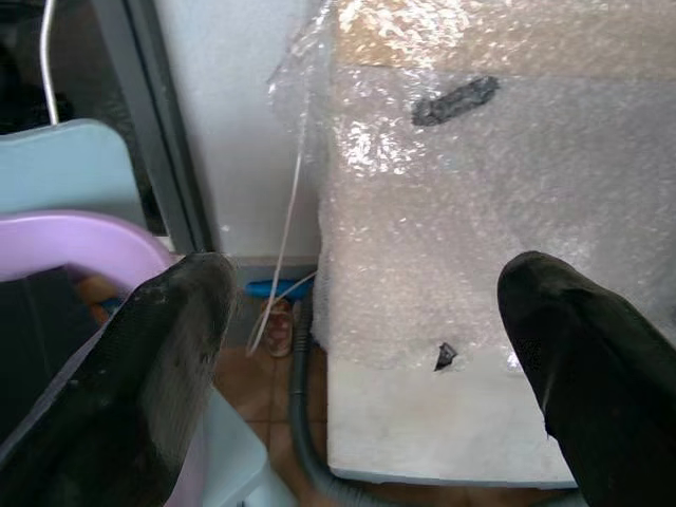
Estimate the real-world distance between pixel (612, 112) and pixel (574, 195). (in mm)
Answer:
Close to 58 millimeters.
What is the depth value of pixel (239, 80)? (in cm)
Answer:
Its depth is about 84.4 centimeters.
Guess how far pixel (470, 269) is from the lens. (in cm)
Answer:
About 33.9 centimeters from the camera.
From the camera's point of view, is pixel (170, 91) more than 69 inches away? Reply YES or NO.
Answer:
NO
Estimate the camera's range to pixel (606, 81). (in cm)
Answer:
Looks like 26.8 centimeters.
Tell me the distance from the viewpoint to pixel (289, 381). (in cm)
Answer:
I'd estimate 96.8 centimeters.
